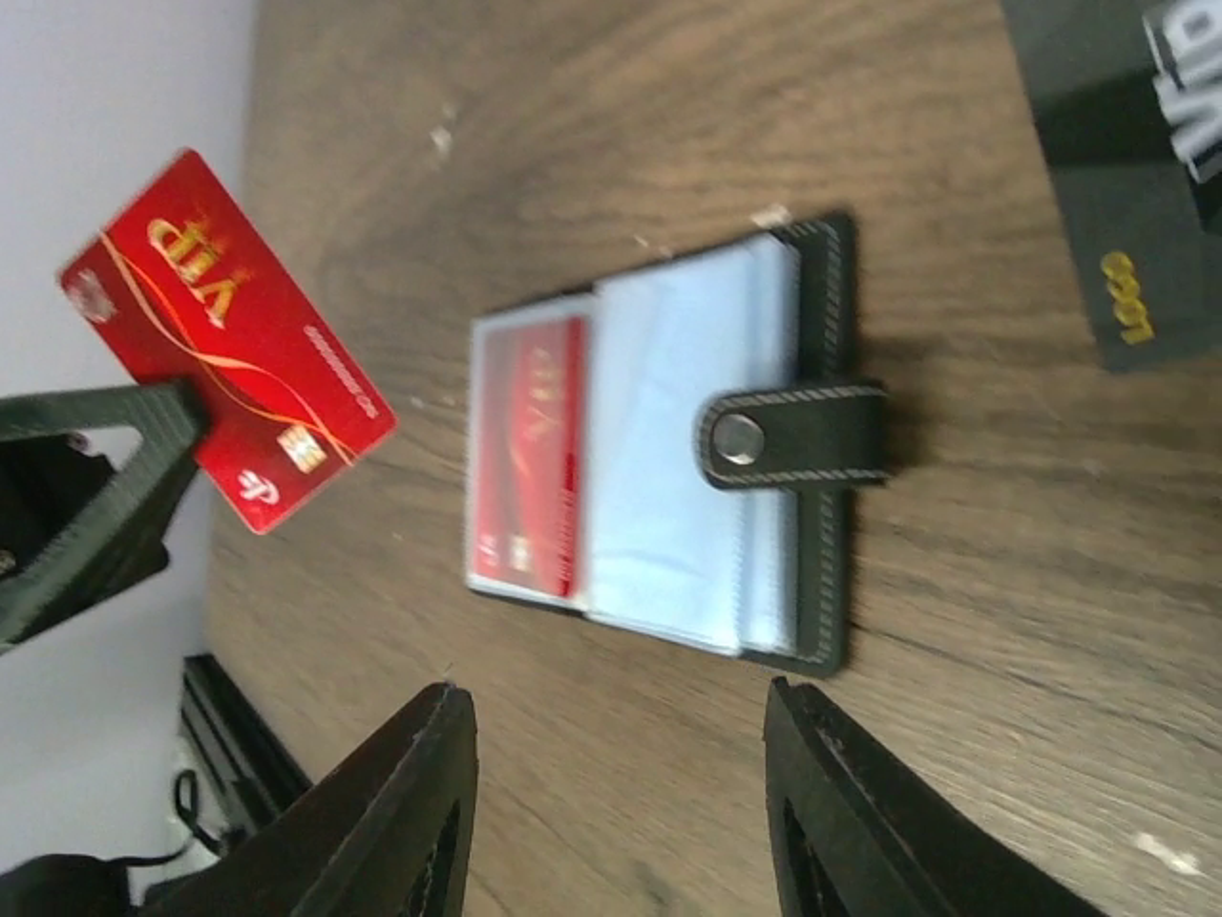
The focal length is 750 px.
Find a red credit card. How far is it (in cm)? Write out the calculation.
Pixel: (180, 285)
Edges: (122, 212), (331, 478)
Size in pixels = √((331 - 122)² + (478 - 212)²) = 338 px
Physical size ≈ 8.4 cm
Depth = focal length × physical size / size in pixels = 750 × 8.4 / 338 = 18.6 cm
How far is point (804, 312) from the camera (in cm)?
16.9
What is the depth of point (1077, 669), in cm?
12.9
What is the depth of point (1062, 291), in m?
0.134
